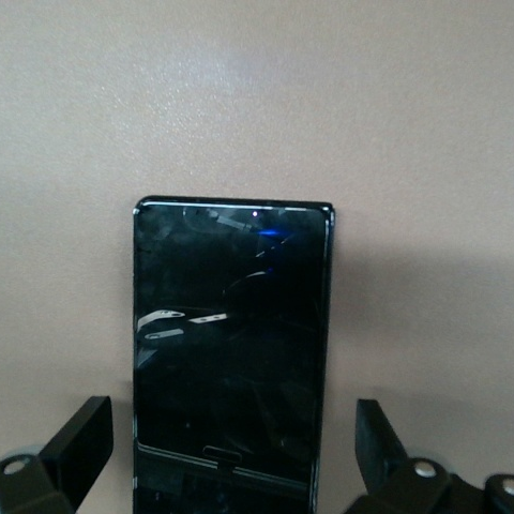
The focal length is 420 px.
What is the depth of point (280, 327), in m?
0.152
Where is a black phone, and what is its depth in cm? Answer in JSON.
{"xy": [232, 272], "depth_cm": 15.0}
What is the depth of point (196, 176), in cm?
15.5
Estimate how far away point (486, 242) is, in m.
0.155
